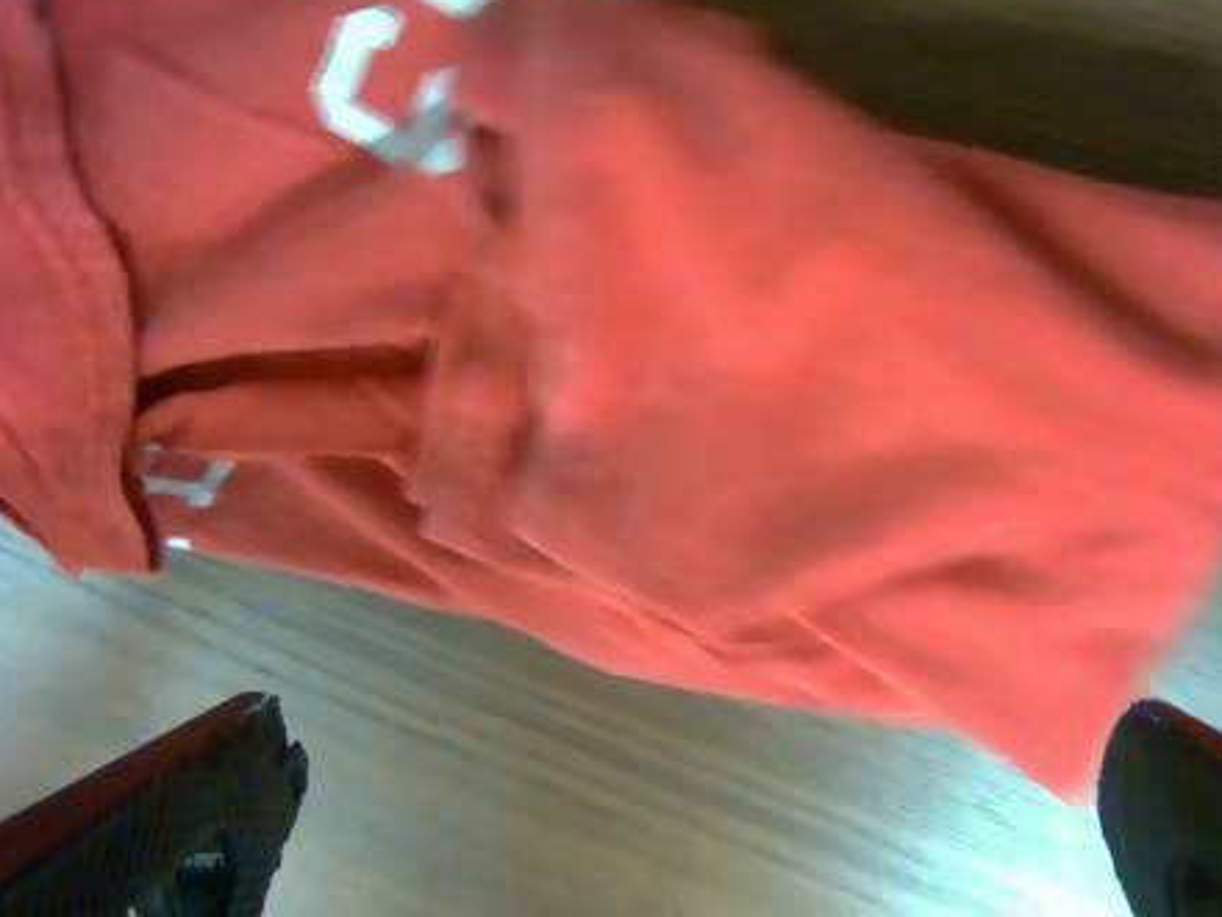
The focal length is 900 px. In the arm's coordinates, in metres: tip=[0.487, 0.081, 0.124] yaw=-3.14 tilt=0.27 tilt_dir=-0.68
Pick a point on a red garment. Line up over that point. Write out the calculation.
Red garment: at (740, 387)
Spot straight below the gripper: (790, 489)
Gap right in the image ≈ -0.010 m
Gap up in the image ≈ 0.019 m
Image right, in the arm's axes = (cos(yaw), sin(yaw)) = (cos(-3.14), sin(-3.14)) = (-1.000, -0.002)
Image up, in the arm's axes = (-sin(yaw), cos(yaw)) = (0.002, -1.000)
Move = gap right × image right + gap up × image up = -0.010 × (-1.000, -0.002) + 0.019 × (0.002, -1.000) = (0.010, -0.019) m
New position = tip + move = (0.487, 0.081) + (0.010, -0.019) = (0.497, 0.062) m
Distance to move = √(0.010² + (-0.019)²) = 0.021 m
Lined up before the move (within 0.02 m)? 0.021 ≥ 0.02, so no
